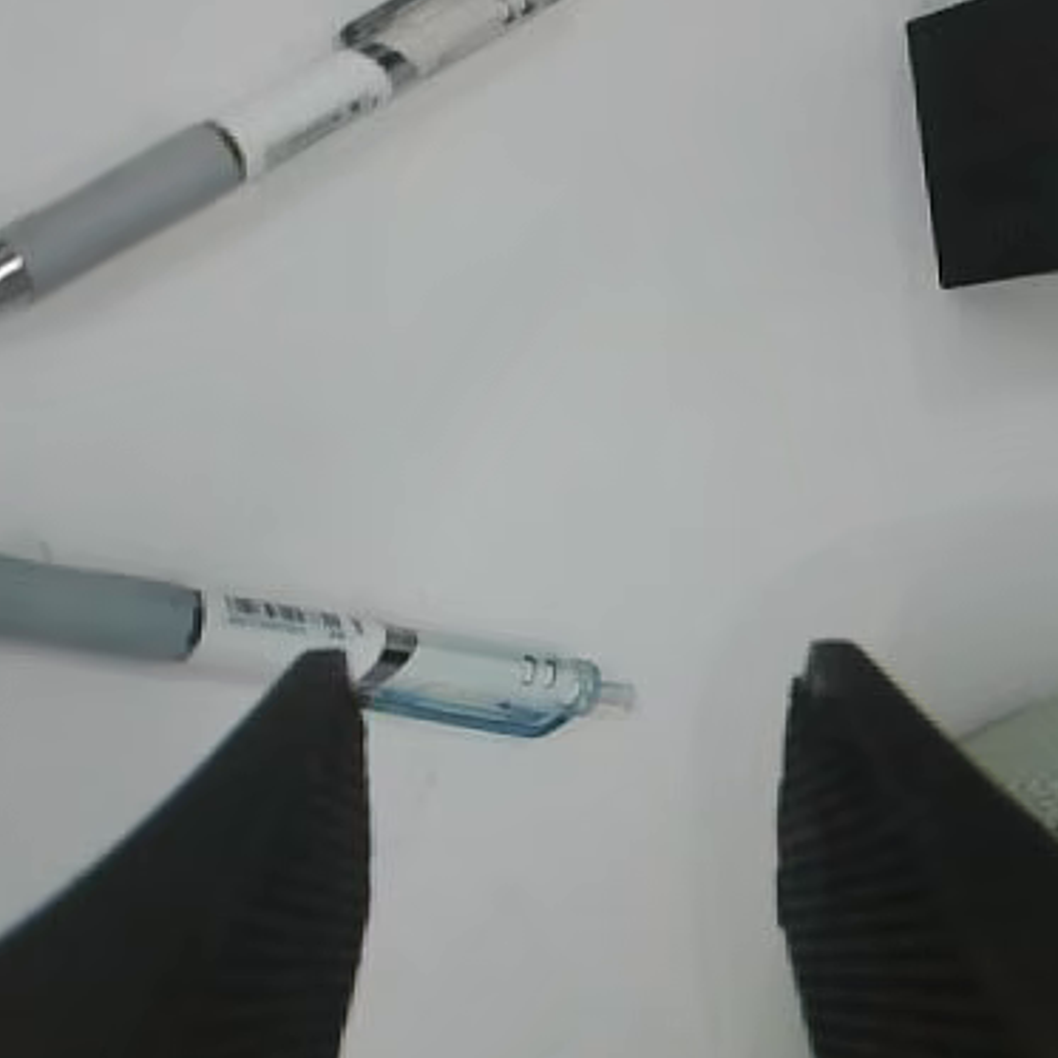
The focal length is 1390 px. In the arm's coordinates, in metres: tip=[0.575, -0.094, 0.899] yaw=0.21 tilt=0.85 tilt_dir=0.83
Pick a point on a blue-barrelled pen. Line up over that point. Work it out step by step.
Blue-barrelled pen: pixel (197, 614)
Spot straight below the gripper: (38, 590)
Gap right in the image ≈ 0.023 m
Gap up in the image ≈ -0.006 m
Image right, in the arm's axes = (cos(yaw), sin(yaw)) = (cos(0.21), sin(0.21)) = (0.978, 0.208)
Image up, in the arm's axes = (-sin(yaw), cos(yaw)) = (-0.208, 0.978)
Move = gap right × image right + gap up × image up = 0.023 × (0.978, 0.208) + (-0.006) × (-0.208, 0.978) = (0.024, -0.001) m
Target = tip + move = (0.575, -0.094) + (0.024, -0.001) = (0.599, -0.095) m
Distance to move = √(0.024² + (-0.001)²) = 0.024 m
Lined up before moving (within 0.02 m)? 0.024 ≥ 0.02, so no
